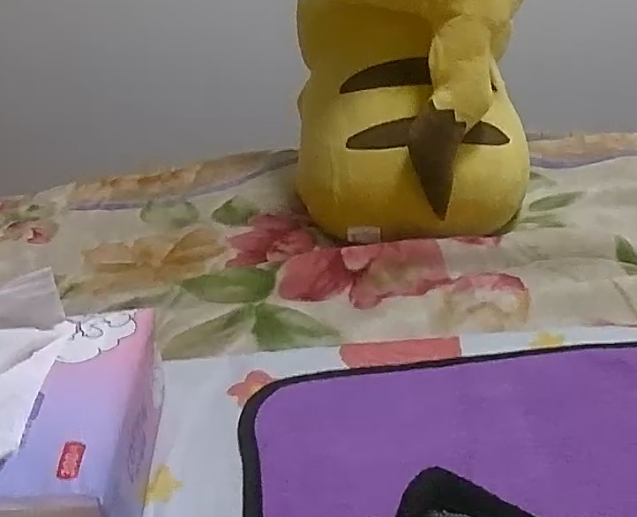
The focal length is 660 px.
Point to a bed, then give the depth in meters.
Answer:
(622, 266), 0.556 meters

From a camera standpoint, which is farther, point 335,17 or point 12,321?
point 335,17

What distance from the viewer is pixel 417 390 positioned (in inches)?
14.18

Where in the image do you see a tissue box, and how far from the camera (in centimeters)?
[50, 459], 23.5 centimeters

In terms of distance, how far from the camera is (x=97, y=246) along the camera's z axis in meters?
0.684

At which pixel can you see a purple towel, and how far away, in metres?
(490, 415), 0.334 metres

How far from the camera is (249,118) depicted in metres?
1.585

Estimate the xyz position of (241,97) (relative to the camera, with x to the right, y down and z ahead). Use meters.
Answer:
(-0.192, -0.394, 1.563)

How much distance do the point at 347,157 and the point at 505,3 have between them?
202 millimetres

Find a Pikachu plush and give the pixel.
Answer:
(412, 62)

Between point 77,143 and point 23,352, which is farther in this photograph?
point 77,143

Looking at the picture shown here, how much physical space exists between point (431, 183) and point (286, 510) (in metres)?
0.366

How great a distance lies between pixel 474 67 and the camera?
0.549 meters

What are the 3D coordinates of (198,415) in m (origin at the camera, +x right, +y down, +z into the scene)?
(-0.069, 0.086, 0.358)

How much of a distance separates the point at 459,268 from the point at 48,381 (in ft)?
1.222

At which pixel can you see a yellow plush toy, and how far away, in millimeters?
(412,123), 570 millimeters

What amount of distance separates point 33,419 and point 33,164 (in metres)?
1.481

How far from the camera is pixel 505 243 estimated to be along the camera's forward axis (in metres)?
0.592

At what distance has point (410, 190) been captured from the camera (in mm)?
586

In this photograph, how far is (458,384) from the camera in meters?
0.363

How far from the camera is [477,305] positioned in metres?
0.506

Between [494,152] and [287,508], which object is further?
[494,152]
